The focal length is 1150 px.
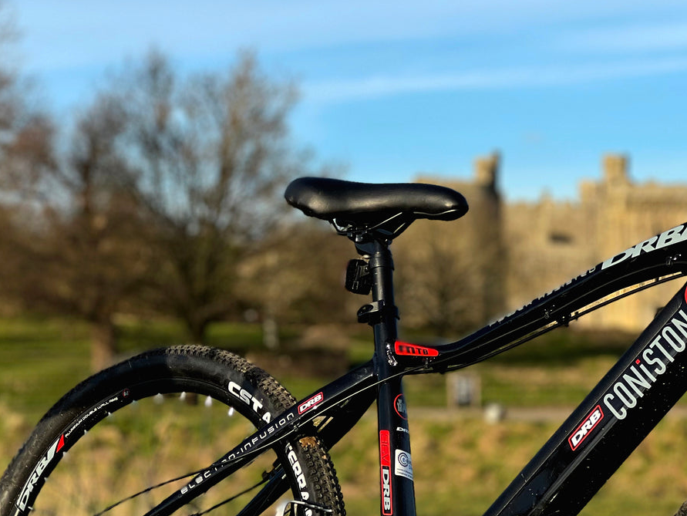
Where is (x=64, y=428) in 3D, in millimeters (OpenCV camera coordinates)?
(-680, 416, 2817)

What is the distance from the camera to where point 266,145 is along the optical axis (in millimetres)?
28990

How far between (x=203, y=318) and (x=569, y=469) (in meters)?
26.1

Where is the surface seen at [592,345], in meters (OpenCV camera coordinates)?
(8.28, 2.89, 37.80)

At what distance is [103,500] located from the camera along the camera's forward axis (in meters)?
7.89

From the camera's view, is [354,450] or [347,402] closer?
[347,402]

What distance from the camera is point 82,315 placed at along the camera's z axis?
90.2 ft

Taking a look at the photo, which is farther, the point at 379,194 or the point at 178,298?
the point at 178,298

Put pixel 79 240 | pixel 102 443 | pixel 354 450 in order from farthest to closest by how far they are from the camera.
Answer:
pixel 79 240, pixel 354 450, pixel 102 443

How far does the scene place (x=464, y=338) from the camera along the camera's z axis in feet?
7.78

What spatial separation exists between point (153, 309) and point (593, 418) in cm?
2635

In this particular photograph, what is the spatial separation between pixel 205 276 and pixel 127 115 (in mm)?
4719

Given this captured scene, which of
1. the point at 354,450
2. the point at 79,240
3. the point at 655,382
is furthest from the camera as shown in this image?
the point at 79,240

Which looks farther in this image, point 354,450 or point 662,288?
point 354,450

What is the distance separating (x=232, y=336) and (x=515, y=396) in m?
12.0

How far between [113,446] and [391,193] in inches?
305

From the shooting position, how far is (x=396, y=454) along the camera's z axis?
241 cm

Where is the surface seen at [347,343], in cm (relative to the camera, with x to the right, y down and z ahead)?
(8, 184, 2466)

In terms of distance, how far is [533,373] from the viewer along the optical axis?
30.1m

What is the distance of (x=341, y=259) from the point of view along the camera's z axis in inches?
1084

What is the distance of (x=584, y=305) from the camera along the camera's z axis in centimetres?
228

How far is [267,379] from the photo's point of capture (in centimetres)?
265

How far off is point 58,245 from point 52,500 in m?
20.7
